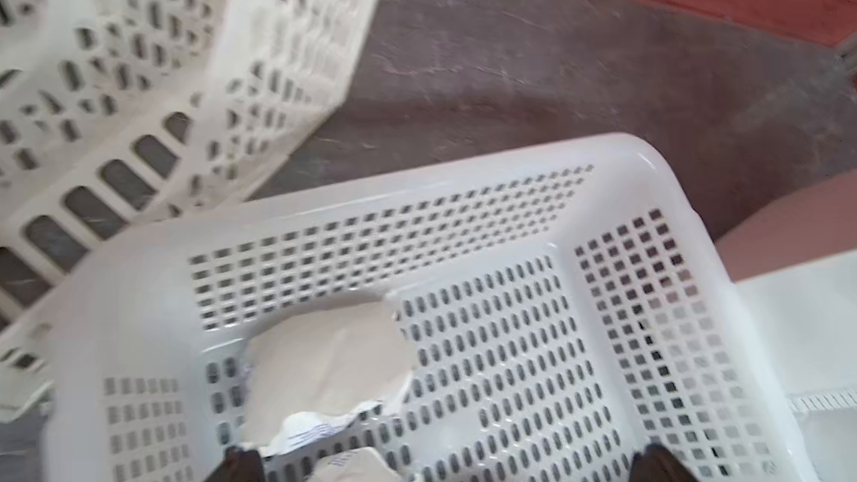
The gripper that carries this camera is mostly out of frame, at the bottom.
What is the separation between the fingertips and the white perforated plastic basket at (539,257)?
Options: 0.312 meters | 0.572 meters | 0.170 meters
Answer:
0.312 meters
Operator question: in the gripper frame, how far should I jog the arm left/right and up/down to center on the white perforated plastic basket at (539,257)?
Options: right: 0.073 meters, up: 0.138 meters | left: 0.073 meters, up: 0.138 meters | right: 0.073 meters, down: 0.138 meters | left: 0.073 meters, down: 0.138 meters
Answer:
right: 0.073 meters, down: 0.138 meters
